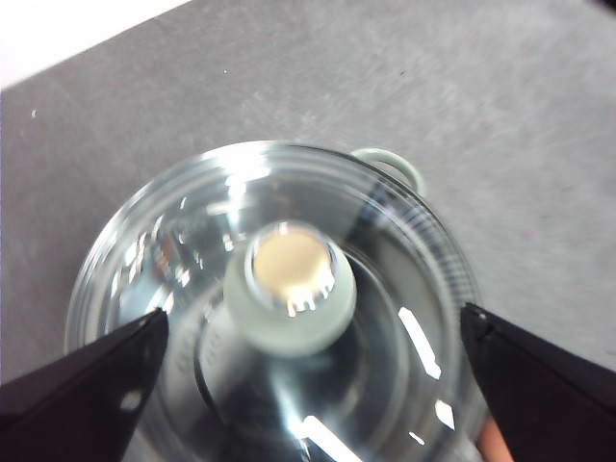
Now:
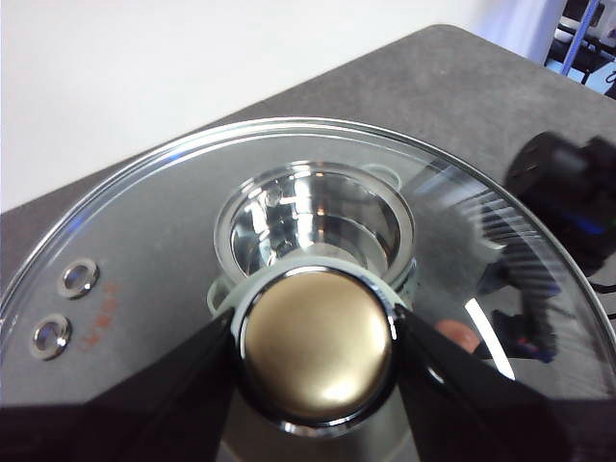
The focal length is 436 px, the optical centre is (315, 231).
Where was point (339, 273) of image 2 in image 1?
moved
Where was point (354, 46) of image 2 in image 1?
out of view
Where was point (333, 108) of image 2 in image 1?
[269, 35]
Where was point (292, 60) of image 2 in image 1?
out of view
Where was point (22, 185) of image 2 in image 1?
out of view
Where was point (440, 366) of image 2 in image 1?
on the gripper
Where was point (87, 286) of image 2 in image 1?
out of view
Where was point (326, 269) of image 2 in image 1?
moved
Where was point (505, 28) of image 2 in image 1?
out of view
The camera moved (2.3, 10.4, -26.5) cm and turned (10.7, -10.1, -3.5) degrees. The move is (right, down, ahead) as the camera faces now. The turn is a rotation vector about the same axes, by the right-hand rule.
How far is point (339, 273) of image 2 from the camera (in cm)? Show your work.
Match in image 1: it moved, so can't triangulate
Estimated depth ≈ 11.6 cm
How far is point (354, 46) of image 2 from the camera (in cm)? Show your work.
Match in image 1: out of view, so can't triangulate
Estimated depth ≈ 102.0 cm
